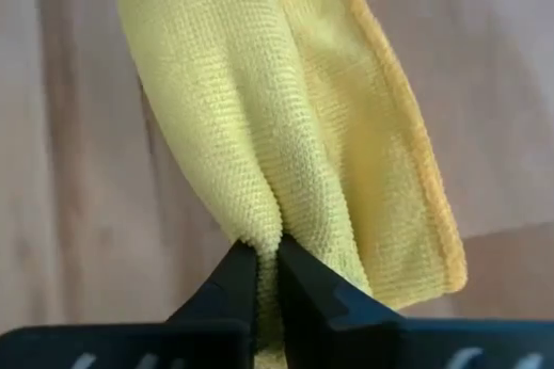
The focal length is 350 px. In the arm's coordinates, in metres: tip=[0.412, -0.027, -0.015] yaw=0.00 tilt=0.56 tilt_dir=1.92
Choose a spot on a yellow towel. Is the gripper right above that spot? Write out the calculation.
Yellow towel: pixel (263, 219)
Spot straight below the gripper: (263, 252)
Error right in the picture ≈ 0.002 m
Error up in the picture ≈ 0.009 m
Picture right, in the arm's axes = (cos(yaw), sin(yaw)) = (cos(0.00), sin(0.00)) = (1.000, 0.000)
Picture up, in the arm's axes = (-sin(yaw), cos(yaw)) = (0.000, 1.000)
Move = error right × picture right + error up × picture up = 0.002 × (1.000, 0.000) + 0.009 × (0.000, 1.000) = (0.002, 0.009) m
New position = tip + move = (0.412, -0.027) + (0.002, 0.009) = (0.414, -0.018) m
Length of the move = √(0.002² + 0.009²) = 0.009 m
Lined up (within 0.02 m)? 0.009 < 0.02, so yes
